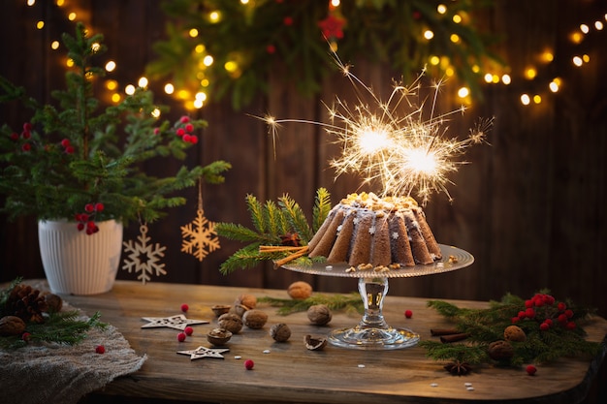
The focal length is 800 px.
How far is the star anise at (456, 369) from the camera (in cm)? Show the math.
Opposite edges: (444, 366), (472, 369)
Real span ≈ 5.5 cm
Span in pixels = √((472 − 444)² + (369 − 366)²) = 28 px
Distance = focal length × real span ÷ span in pixels = 800 × 5.5 ÷ 28 = 157.1 cm
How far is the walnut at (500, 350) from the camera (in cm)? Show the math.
Opposite edges: (487, 351), (513, 350)
Real span ≈ 5.3 cm
Span in pixels = √((513 − 487)² + (351 − 350)²) = 26 px
Distance = focal length × real span ÷ span in pixels = 800 × 5.3 ÷ 26 = 163.1 cm
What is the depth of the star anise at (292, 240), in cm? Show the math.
Opposite edges: (280, 239), (300, 239)
Real span ≈ 4.7 cm
Span in pixels = 300 − 280 = 20 px
Distance = focal length × real span ÷ span in pixels = 800 × 4.7 ÷ 20 = 188.0 cm
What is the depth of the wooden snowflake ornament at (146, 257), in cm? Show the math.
Opposite edges: (143, 224), (143, 283)
Real span ≈ 16.5 cm
Span in pixels = 283 − 224 = 59 px
Distance = focal length × real span ÷ span in pixels = 800 × 16.5 ÷ 59 = 223.7 cm
